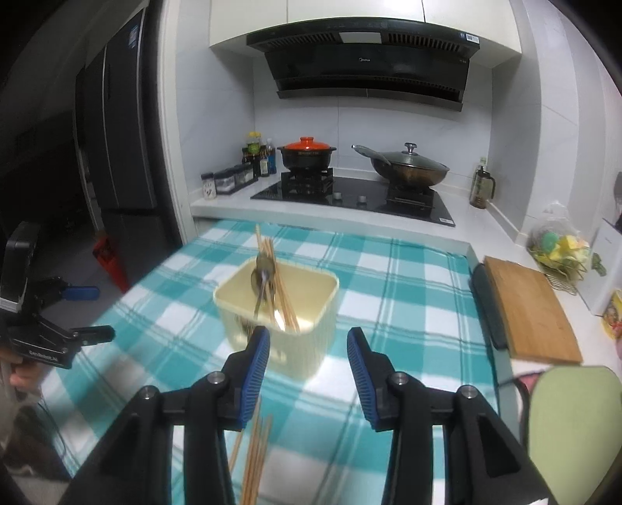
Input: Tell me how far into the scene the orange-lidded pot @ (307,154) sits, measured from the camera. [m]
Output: 0.855 m
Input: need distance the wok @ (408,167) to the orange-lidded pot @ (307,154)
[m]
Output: 0.389 m
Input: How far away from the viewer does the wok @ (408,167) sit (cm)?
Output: 69.3 cm
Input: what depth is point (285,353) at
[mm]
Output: 304 mm
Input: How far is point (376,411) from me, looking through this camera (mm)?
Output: 66 mm
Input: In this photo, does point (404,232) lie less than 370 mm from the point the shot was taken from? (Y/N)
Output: N
